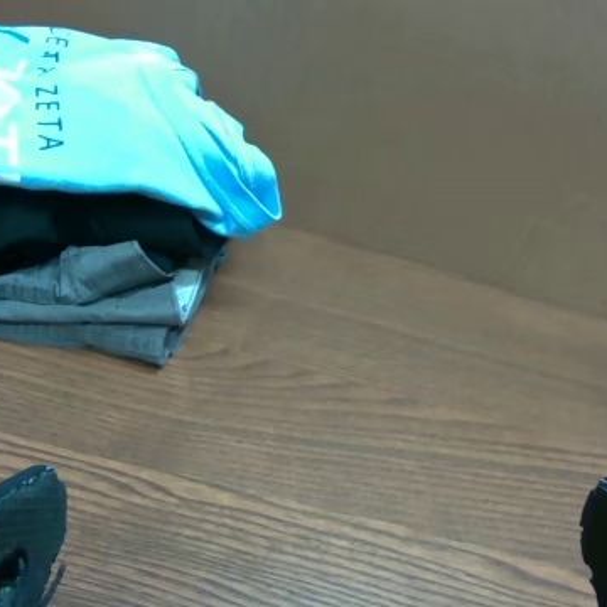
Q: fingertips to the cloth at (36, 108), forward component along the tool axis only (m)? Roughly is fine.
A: 0.29 m
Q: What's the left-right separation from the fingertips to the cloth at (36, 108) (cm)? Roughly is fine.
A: 18 cm left
